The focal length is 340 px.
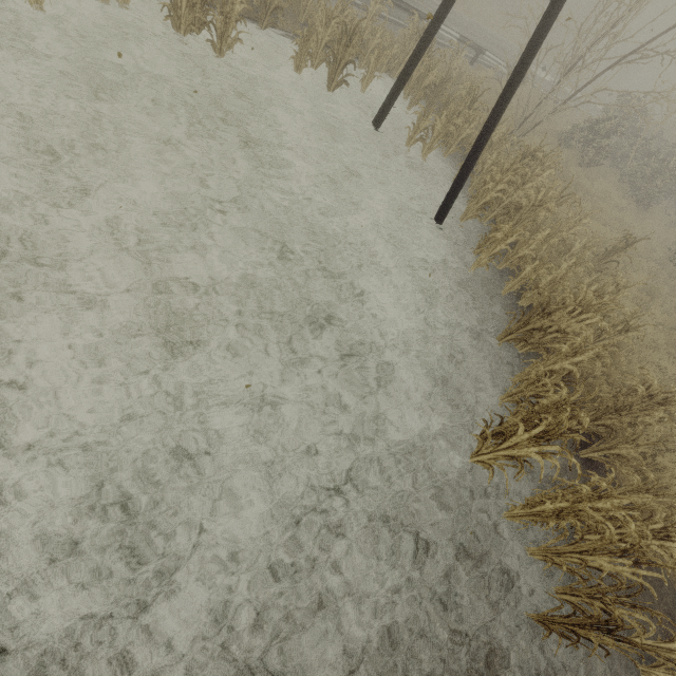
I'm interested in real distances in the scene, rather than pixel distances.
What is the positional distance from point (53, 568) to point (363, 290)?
18.4ft

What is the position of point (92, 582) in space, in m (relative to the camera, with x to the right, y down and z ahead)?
(-2.32, 2.31, 3.19)

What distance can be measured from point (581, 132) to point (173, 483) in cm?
2282

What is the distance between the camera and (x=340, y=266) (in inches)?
264

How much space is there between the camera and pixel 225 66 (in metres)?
8.48

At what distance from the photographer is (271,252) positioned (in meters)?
6.15

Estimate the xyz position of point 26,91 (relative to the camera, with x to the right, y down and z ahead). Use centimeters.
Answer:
(-517, -410, 561)

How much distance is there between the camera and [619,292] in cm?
800

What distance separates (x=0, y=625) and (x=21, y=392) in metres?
2.10

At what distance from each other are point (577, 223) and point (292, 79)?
9.30 metres

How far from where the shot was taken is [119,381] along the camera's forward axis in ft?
13.5

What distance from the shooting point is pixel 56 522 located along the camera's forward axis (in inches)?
130

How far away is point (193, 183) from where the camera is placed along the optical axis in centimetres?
619

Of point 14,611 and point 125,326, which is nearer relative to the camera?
point 14,611

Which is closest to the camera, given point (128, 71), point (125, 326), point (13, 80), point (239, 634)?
point (239, 634)

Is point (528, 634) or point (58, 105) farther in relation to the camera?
point (58, 105)

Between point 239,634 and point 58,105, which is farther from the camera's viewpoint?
point 58,105

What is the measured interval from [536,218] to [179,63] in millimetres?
9642

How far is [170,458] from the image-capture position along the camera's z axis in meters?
3.94

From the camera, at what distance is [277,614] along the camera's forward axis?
364cm

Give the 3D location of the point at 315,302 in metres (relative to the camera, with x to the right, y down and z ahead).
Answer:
(-0.40, -0.63, 5.99)

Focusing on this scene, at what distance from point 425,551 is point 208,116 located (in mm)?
9047

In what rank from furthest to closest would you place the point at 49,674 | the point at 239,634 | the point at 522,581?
the point at 522,581
the point at 239,634
the point at 49,674
